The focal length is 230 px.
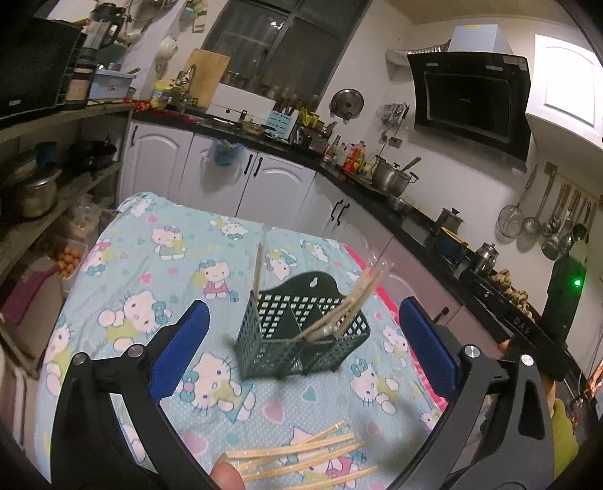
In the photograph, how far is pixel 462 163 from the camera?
3.603ft

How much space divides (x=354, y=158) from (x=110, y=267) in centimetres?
170.1

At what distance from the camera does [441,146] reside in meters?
1.256

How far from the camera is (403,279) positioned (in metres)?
0.765

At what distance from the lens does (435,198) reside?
126.9 centimetres

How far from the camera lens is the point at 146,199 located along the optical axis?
1.797 ft

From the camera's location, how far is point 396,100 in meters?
1.689

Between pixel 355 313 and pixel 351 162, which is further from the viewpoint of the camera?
pixel 351 162

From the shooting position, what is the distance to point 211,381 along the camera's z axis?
26.3 centimetres

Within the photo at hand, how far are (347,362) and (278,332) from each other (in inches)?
6.31

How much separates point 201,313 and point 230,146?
49.27 inches

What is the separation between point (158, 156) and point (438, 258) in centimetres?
148.6

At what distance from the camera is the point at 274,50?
4.913 ft

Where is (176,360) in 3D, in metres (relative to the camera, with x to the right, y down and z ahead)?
(-0.049, 0.047, 0.073)

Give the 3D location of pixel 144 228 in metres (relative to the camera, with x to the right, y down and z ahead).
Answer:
(-0.378, -0.028, 0.466)

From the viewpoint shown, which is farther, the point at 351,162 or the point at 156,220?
the point at 351,162

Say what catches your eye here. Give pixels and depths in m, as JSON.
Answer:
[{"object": "dark green perforated utensil basket", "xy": [302, 344], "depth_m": 0.276}]

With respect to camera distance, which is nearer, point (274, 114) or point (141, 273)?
point (141, 273)
